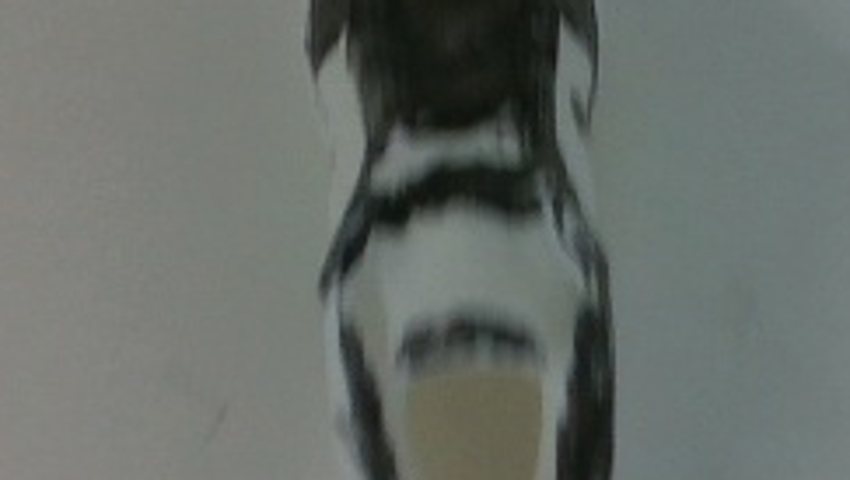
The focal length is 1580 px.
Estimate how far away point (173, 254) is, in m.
0.31
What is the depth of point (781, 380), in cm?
31.9
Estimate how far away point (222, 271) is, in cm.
31.5
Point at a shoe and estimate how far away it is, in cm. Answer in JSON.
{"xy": [456, 29], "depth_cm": 26.3}
